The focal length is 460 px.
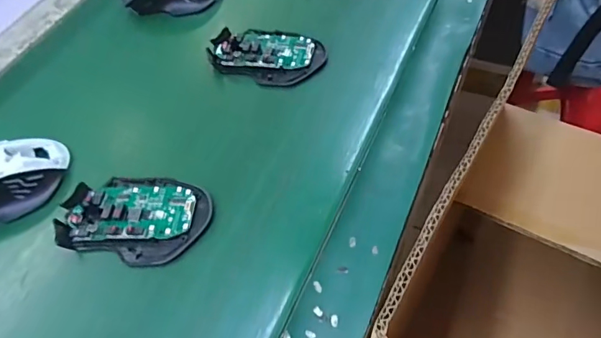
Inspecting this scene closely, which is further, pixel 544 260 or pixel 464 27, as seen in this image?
pixel 544 260

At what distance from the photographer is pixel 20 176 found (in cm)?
38.5

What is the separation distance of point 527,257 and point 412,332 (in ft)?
0.62

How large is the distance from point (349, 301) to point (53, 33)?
1.468 ft

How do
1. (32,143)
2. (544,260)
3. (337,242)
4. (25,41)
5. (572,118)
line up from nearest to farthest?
(337,242) < (32,143) < (25,41) < (544,260) < (572,118)

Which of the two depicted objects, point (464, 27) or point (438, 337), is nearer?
point (464, 27)

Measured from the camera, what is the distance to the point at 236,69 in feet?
1.49

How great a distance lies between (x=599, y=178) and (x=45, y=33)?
2.003 ft

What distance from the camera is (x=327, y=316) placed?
12.17 inches

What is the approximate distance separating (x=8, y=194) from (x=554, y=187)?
18.94 inches

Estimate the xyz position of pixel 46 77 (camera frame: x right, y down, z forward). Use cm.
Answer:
(-26.8, -9.7, 50.2)

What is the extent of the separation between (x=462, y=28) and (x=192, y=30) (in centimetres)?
30.1

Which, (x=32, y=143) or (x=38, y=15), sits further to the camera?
(x=38, y=15)

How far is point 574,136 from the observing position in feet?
1.52

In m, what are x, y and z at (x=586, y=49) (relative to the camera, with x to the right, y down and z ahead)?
(0.457, -0.191, 0.696)

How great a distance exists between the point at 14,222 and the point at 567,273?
0.61 meters

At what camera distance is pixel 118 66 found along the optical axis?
527 millimetres

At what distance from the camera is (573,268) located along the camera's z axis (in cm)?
57.2

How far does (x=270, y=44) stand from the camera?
1.502 feet

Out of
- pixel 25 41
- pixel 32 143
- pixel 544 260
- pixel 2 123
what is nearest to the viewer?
pixel 32 143

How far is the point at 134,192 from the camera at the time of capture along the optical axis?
1.241 feet

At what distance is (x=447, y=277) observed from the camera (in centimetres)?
61.4

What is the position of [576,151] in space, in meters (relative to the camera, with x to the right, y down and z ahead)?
(0.284, -0.017, 0.451)
